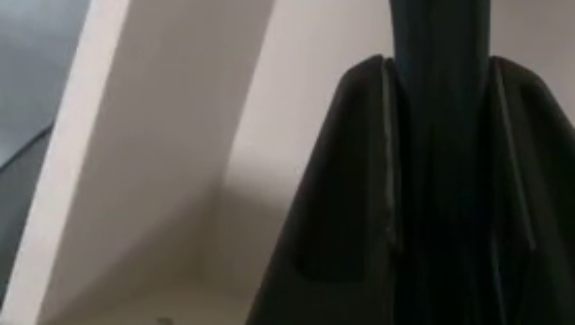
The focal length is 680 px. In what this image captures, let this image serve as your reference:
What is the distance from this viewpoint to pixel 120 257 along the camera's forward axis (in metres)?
0.359

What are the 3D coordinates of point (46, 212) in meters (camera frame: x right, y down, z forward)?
(-0.101, 0.020, 0.310)

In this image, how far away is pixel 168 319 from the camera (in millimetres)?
371

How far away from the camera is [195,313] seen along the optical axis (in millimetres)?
387

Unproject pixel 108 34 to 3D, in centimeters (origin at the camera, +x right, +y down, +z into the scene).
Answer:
(-7.6, -5.6, 30.2)

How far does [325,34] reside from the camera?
40.6 centimetres

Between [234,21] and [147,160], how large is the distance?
9.1 centimetres

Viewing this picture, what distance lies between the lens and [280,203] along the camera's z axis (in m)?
0.423

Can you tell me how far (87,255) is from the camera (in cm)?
33.5

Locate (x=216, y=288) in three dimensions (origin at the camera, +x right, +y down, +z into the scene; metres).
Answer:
(-0.041, 0.076, 0.434)

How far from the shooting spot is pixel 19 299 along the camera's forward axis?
1.030 feet

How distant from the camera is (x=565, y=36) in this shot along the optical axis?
36.5 cm

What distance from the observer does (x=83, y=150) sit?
12.18 inches

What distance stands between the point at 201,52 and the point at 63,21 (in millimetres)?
672
